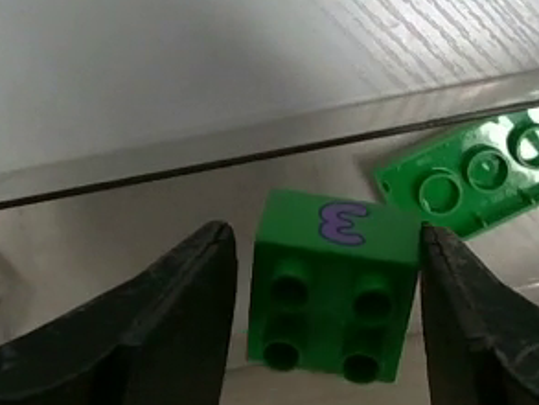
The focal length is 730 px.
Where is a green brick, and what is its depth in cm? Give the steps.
Position in the image: (335, 267)
Opposite edges: (319, 371), (345, 200)
Apparent size = sqrt((345 - 319)^2 + (371 - 200)^2) = 173 px
Actual size ≈ 3.6 cm
Depth = focal length * actual size / apparent size = 730 * 3.6 / 173 = 15.2 cm
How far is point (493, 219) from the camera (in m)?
0.220
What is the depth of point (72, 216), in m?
0.227
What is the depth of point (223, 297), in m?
0.136
